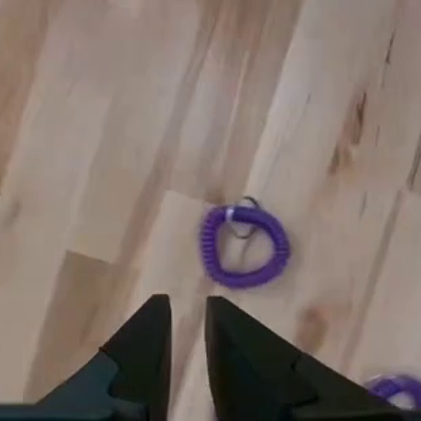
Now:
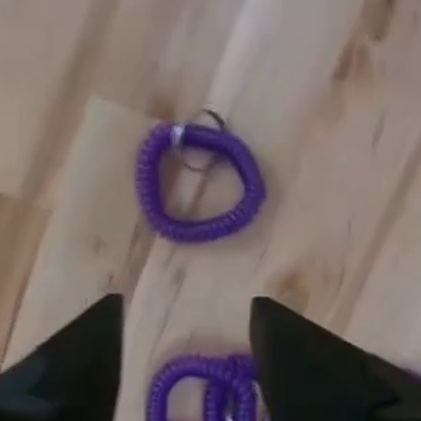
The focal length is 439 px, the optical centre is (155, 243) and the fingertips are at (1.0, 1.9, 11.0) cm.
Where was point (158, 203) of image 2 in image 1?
[216, 262]
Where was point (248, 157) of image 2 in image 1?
[277, 225]
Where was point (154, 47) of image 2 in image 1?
[208, 155]
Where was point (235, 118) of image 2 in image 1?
[264, 199]
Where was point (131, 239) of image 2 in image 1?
[197, 290]
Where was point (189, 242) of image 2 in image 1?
[238, 288]
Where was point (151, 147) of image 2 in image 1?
[210, 223]
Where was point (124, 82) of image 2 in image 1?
[188, 178]
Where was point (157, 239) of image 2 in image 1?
[215, 288]
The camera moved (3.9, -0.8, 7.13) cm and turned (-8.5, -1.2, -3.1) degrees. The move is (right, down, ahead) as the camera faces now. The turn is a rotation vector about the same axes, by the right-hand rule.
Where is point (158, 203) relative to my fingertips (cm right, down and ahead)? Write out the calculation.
Match in image 1: (216, 262)
Lens distortion: small
Without the rotation = (216, 262) rotated by (8.5, 1.2, 3.1) degrees = (226, 200)
Parallax in x = 226 − 158 = 68 px
Pixels from centre = 226 − 155 = 71 px
Depth = (focal length × move right − pixels from centre × move ahead) ÷ parallax = (439 × 3.9 − 71 × 7.13) ÷ 68 = (1712.1 − 506.23) ÷ 68 = 1205.87 ÷ 68 = 17.7 cm
Right of the camera = (x − centre x) × depth ÷ focal length = (158 − 155) × 17.7 ÷ 439 = 0.1 cm
Down from the camera = (y − centre y) × depth ÷ focal length = (203 − 243) × 17.7 ÷ 439 = -1.6 cm
From the fingertips = (right, down, depth) − fingertips = (0.1, -1.6, 17.7) − (1.0, 1.9, 11.0) = (-0.9, -3.5, 6.7) cm
Would the fingertips close on that exact spot? no
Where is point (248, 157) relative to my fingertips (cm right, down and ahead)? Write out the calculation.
Match in image 1: (277, 225)
Lens distortion: small
Without the rotation = (277, 225) rotated by (8.5, 1.2, 3.1) degrees = (292, 166)
Parallax in x = 292 − 248 = 44 px
Pixels from centre = 292 − 155 = 137 px
Depth = (focal length × move right − pixels from centre × move ahead) ÷ parallax = (439 × 3.9 − 137 × 7.13) ÷ 44 = (1712.1 − 976.81) ÷ 44 = 735.29 ÷ 44 = 16.7 cm
Right of the camera = (x − centre x) × depth ÷ focal length = (248 − 155) × 16.7 ÷ 439 = 3.5 cm
Down from the camera = (y − centre y) × depth ÷ focal length = (157 − 243) × 16.7 ÷ 439 = -3.3 cm
From the fingertips = (right, down, depth) − fingertips = (3.5, -3.3, 16.7) − (1.0, 1.9, 11.0) = (2.5, -5.2, 5.7) cm
Would the fingertips close on that exact spot? no
